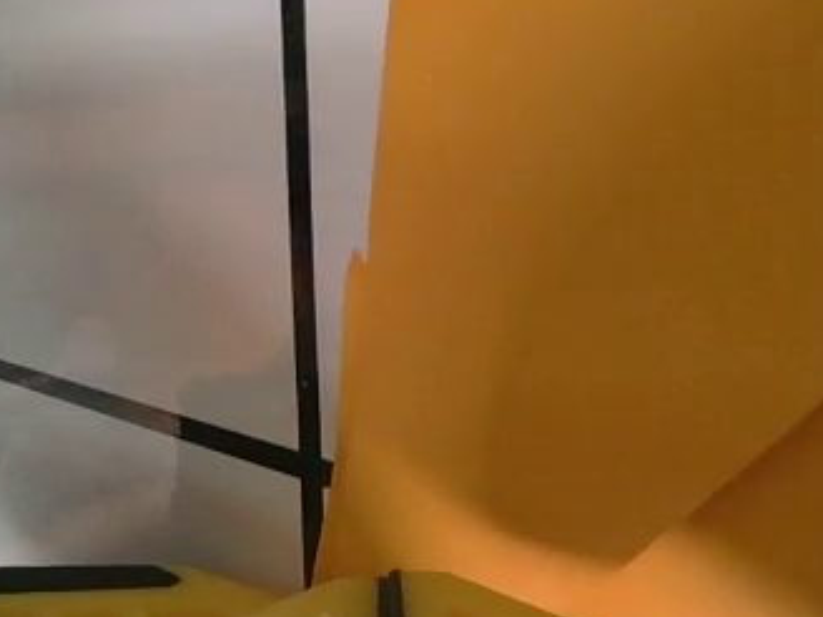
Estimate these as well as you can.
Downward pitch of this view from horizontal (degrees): 52
